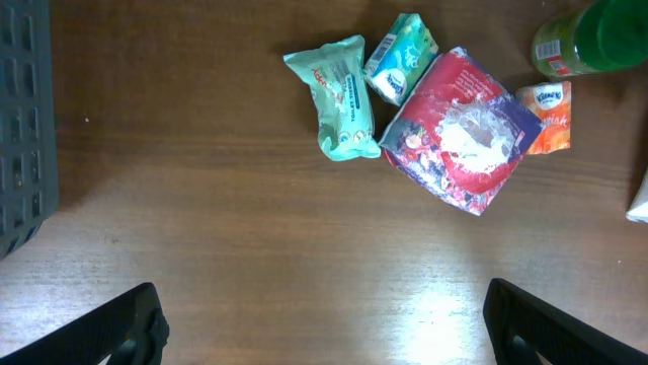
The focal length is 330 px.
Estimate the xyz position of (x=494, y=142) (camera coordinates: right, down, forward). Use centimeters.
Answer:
(16.8, -4.0, 32.1)

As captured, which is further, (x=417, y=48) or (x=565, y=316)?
(x=417, y=48)

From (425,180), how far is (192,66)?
263 mm

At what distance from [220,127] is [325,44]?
0.465 feet

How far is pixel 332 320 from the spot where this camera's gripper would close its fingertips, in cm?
33.9

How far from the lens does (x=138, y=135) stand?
1.107 ft

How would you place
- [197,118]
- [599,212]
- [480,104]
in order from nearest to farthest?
[480,104] → [197,118] → [599,212]

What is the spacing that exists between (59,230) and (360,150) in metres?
0.327

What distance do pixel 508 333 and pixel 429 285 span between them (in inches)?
13.92

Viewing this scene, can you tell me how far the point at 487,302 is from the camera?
0.095 m

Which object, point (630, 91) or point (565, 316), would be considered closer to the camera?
point (565, 316)

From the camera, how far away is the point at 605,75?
396 mm

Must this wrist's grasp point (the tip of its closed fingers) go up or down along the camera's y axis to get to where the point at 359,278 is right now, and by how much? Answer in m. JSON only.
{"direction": "down", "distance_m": 0.081}

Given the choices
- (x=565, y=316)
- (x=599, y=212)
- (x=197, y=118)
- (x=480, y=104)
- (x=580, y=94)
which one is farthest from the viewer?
(x=599, y=212)

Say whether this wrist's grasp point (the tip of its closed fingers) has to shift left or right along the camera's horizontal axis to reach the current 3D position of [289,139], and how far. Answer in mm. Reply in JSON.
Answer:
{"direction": "left", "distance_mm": 37}

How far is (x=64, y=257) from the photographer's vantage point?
34.8 centimetres

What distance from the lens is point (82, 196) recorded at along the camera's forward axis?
1.116 feet

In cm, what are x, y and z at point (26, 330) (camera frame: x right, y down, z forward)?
(-32.5, 16.0, 35.6)

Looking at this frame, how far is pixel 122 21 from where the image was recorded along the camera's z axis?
0.317m

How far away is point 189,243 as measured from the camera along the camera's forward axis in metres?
0.365

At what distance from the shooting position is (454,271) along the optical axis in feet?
1.366

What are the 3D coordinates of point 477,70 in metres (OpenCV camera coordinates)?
(0.148, -0.109, 0.316)

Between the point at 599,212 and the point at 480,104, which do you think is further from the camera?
the point at 599,212

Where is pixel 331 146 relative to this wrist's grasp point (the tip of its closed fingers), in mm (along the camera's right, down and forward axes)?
(8, -70, 228)

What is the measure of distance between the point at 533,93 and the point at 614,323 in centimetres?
36.6

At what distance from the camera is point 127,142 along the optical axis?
1.106 ft

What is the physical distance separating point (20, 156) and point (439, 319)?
475mm
